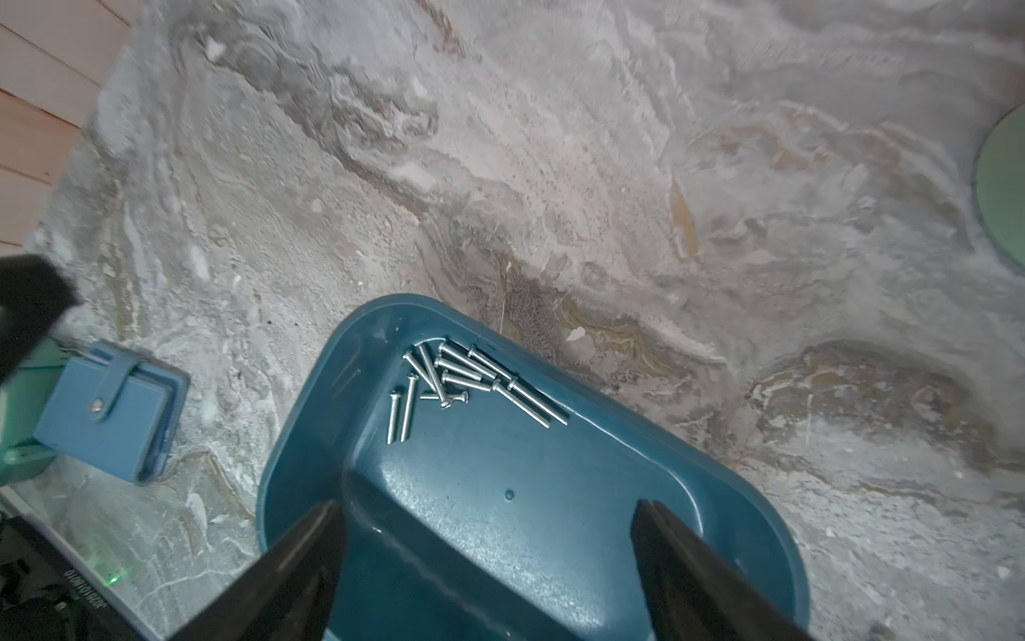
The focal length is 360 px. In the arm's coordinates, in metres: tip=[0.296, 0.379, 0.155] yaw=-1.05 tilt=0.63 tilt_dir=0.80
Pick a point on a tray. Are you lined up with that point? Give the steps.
Tray: pixel (489, 510)
Where the gripper would land, going straight down: (536, 432)
Error right in the picture ~ -0.031 m
Error up in the picture ~ -0.048 m
Picture right, in the arm's axes = (cos(yaw), sin(yaw)) = (cos(-1.05), sin(-1.05)) = (0.498, -0.867)
Picture up, in the arm's axes = (-sin(yaw), cos(yaw)) = (0.867, 0.498)
Move = error right * picture right + error up * picture up = -0.031 * (0.498, -0.867) + (-0.048) * (0.867, 0.498) = (-0.057, 0.003) m
Target = tip + move = (0.296, 0.379) + (-0.057, 0.003) = (0.239, 0.382) m
Distance to move = sqrt((-0.057)**2 + 0.003**2) = 0.057 m
Lined up (within 0.02 m)? 0.057 >= 0.02, so no
